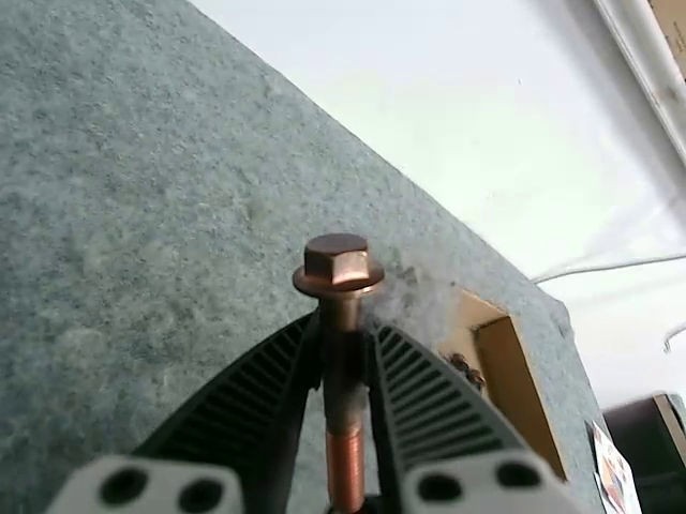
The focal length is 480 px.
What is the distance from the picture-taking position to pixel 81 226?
0.227 meters

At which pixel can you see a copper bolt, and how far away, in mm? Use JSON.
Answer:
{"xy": [341, 311], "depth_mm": 112}

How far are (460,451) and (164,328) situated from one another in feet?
0.604

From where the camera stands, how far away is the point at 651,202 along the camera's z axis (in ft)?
2.052

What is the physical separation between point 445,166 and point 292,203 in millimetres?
240

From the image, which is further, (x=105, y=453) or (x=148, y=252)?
(x=148, y=252)

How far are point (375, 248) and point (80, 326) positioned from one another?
28.4cm

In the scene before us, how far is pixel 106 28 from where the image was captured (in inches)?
12.52

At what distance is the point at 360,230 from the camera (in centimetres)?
44.3

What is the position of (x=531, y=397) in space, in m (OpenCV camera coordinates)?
(0.160, 0.119, 0.414)

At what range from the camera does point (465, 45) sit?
43.9 centimetres

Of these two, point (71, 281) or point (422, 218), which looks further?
point (422, 218)

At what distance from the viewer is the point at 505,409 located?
423mm

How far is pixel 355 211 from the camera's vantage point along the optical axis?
0.455 metres

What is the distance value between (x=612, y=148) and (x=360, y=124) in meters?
0.293

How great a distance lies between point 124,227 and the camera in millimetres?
246

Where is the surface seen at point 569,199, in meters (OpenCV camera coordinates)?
(0.285, -0.074, 0.611)

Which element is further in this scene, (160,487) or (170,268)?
(170,268)
